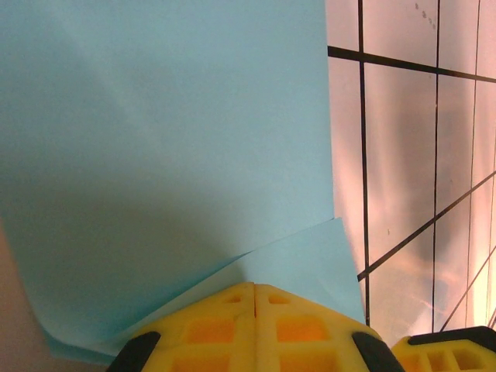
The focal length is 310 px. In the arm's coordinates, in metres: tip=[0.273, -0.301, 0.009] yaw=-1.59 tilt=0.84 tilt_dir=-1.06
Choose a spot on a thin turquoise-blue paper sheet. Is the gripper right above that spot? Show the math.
Thin turquoise-blue paper sheet: pixel (166, 136)
Where the gripper would land: (245, 296)
Error right in the picture ≈ -0.026 m
Error up in the picture ≈ 0.049 m
Picture right, in the arm's axes = (cos(yaw), sin(yaw)) = (cos(-1.59), sin(-1.59)) = (-0.019, -1.000)
Picture up, in the arm's axes = (-sin(yaw), cos(yaw)) = (1.000, -0.019)
Move = error right · picture right + error up · picture up = -0.026 · (-0.019, -1.000) + 0.049 · (1.000, -0.019) = (0.049, 0.025) m
Goal = tip + move = (0.273, -0.301) + (0.049, 0.025) = (0.322, -0.276) m
Length of the move = √(0.049² + 0.025²) = 0.055 m
Lined up (within 0.02 m)? 0.055 ≥ 0.02, so no
